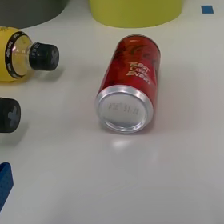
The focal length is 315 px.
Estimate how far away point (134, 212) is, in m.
0.223
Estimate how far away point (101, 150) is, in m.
0.276
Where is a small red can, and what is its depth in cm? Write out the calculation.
Position in the image: (128, 82)
Edge pixels: (102, 81), (157, 87)
Size in the image = √((157 - 102)² + (87 - 81)²) = 55 px
True size ≈ 5.0 cm
Distance from the camera = focal length · true size / size in the image = 315 · 5.0 / 55 = 28.6 cm
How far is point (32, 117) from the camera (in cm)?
32.0
